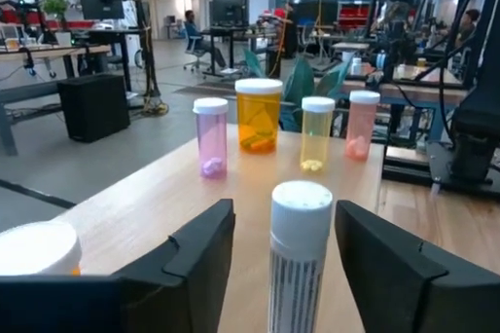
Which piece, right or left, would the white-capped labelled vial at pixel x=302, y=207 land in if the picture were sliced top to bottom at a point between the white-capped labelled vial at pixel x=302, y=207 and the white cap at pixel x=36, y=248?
Right
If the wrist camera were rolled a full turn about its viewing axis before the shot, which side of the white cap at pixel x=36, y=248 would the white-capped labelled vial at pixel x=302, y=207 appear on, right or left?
Right
